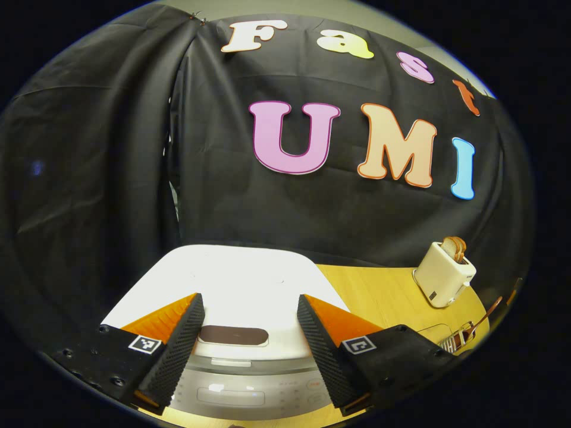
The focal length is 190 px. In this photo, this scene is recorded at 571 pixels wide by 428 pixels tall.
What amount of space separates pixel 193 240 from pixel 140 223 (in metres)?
0.24

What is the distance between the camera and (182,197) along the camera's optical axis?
2.045 ft

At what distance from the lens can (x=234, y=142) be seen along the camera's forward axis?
581mm

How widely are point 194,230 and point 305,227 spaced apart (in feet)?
1.41

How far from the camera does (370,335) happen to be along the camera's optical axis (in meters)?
0.07

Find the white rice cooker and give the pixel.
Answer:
(239, 279)

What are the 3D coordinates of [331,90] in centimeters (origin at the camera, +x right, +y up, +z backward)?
(17.7, 46.1, -49.4)

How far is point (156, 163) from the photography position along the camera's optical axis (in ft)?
1.69

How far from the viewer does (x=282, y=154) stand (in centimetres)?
57.9

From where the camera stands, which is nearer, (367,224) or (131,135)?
(131,135)

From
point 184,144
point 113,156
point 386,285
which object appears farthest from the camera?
point 184,144

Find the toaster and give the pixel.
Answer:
(444, 273)

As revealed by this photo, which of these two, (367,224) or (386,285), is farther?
(367,224)

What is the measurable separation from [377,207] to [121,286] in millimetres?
938

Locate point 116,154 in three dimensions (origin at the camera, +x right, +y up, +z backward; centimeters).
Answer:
(-47.4, 20.2, -35.9)

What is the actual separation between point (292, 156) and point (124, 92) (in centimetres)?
59.2

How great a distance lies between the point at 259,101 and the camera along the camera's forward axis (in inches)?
21.16

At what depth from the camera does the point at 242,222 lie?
664mm

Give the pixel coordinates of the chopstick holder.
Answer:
[457,340]

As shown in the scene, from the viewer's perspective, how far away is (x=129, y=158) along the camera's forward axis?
0.42 metres
